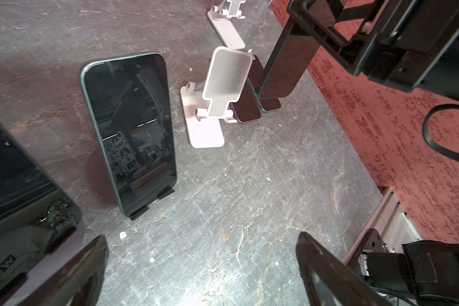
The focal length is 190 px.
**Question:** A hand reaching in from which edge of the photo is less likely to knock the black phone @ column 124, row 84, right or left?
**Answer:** Right.

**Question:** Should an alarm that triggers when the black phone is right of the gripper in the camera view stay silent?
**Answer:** Yes.

